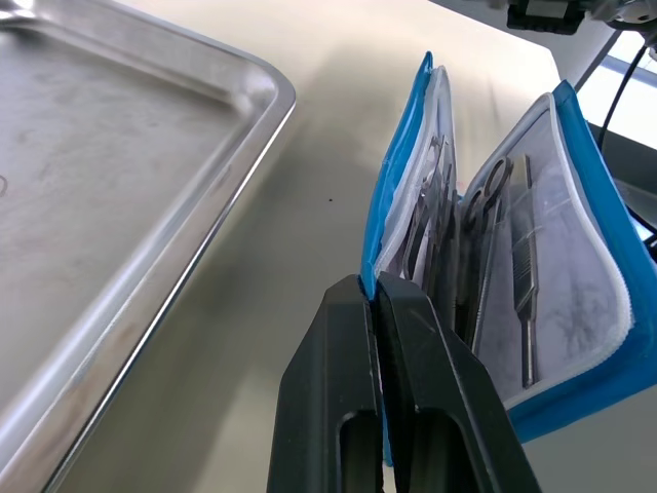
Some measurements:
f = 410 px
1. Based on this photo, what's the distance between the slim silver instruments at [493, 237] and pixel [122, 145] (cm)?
18.7
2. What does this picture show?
A black gripper is holding the edge of an open blue case of metal tools, with a metal tray nearby.
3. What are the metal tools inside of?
The metal tools are inside the open blue case.
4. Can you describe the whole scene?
A black two-fingered gripper reaches in from the bottom and pinches the edge of a blue case, which is open and has slim metal tools in its pale mesh pockets. A large, shallow silver tray sits to the left on a pale, smooth surface. Part of some equipment and a dark cable can be seen at the upper right.
